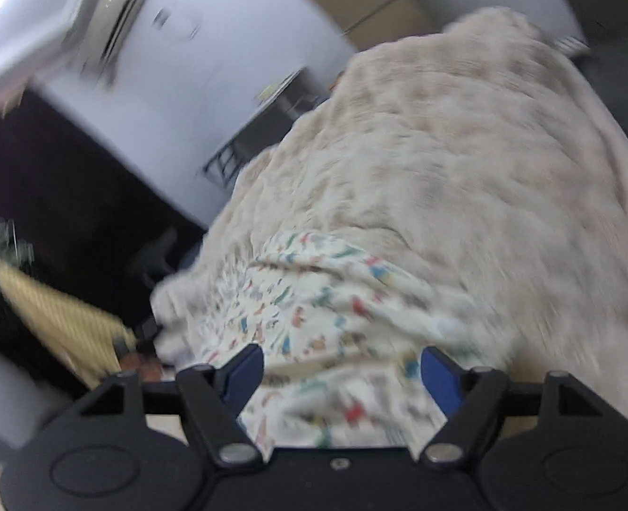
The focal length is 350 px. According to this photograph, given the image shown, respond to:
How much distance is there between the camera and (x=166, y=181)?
2615mm

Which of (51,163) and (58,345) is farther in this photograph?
(51,163)

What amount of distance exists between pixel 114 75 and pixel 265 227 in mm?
2784

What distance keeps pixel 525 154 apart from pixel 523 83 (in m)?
0.20

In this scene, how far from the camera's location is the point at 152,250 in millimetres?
1755

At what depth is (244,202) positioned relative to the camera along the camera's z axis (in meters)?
1.17

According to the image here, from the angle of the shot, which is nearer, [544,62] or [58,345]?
[544,62]

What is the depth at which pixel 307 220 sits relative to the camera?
543 millimetres

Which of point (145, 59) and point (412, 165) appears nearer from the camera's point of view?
point (412, 165)

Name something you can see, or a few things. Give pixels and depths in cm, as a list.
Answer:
- yellow checked cloth (61,319): 135.5 cm
- blanket (471,188): 31.8 cm
- grey table (263,121): 211.4 cm

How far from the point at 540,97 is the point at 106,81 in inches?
128.39

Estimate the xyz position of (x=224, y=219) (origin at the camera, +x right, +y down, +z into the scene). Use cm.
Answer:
(-36.7, -14.9, 140.6)

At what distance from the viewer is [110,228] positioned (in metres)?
2.08

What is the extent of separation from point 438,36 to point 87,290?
1.87 metres

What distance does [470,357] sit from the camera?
18.0 centimetres

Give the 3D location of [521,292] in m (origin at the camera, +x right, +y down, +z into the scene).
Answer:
(0.149, 0.025, 0.221)

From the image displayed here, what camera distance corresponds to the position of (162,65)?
229.6cm

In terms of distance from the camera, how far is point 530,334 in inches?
7.84
